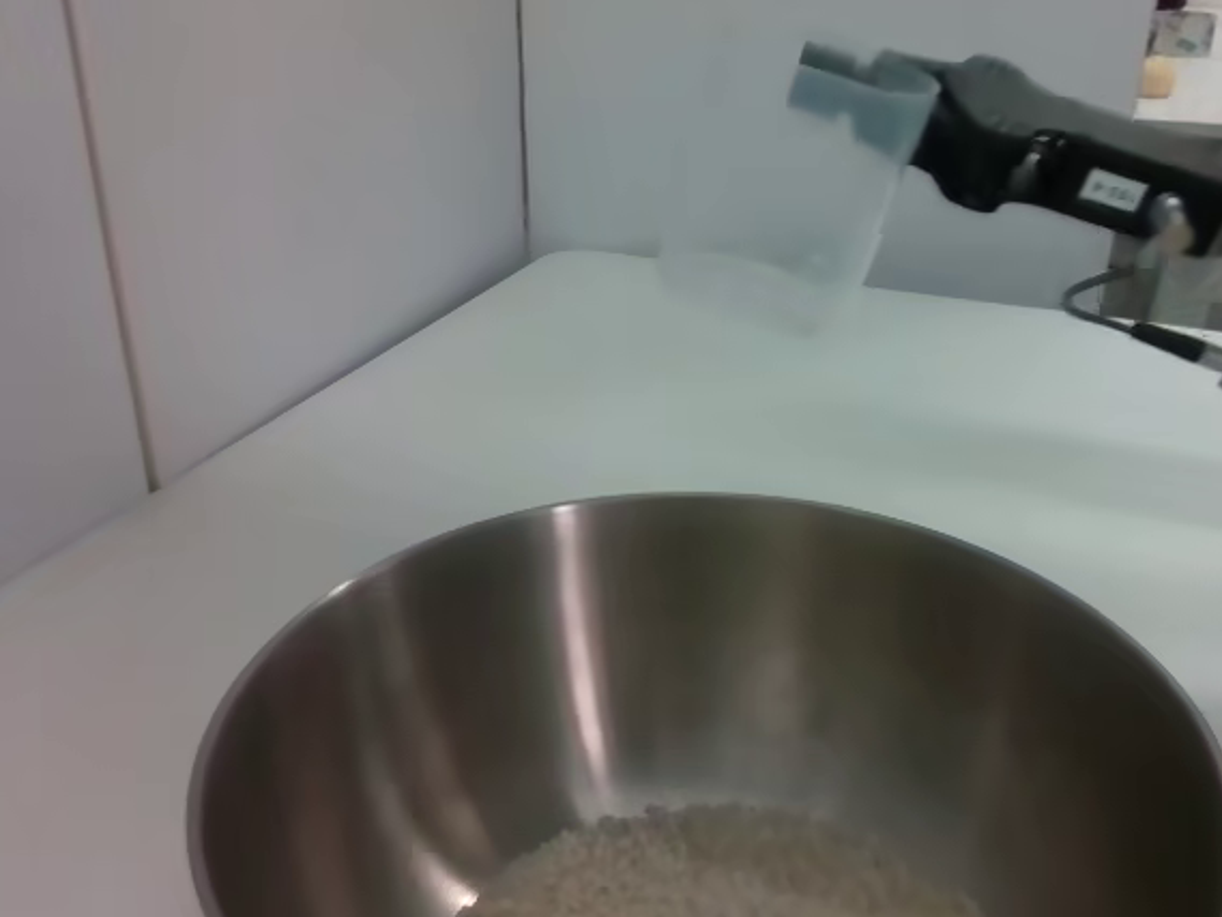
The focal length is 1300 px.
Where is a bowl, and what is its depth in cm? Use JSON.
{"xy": [707, 690], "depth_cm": 39.7}
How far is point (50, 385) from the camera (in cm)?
50.8
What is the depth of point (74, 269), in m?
0.508
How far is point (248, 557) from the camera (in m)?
0.525
